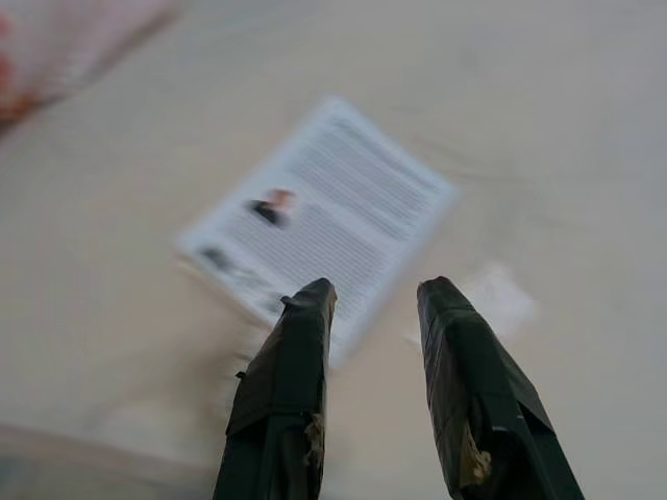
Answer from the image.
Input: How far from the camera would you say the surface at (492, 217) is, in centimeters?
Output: 37.9 centimeters
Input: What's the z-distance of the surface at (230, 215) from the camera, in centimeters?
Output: 33.4 centimeters
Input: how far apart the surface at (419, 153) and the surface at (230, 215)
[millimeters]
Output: 196 millimeters
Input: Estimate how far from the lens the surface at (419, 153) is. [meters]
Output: 0.414 meters
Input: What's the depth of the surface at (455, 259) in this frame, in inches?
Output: 14.1 inches
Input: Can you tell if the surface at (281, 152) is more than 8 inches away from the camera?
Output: yes
